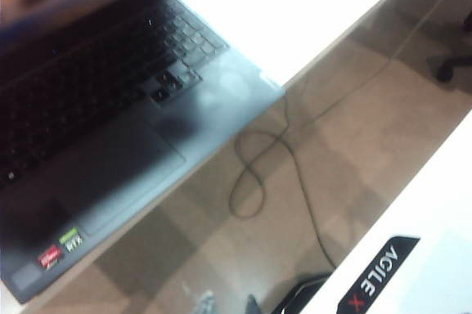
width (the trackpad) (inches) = 5
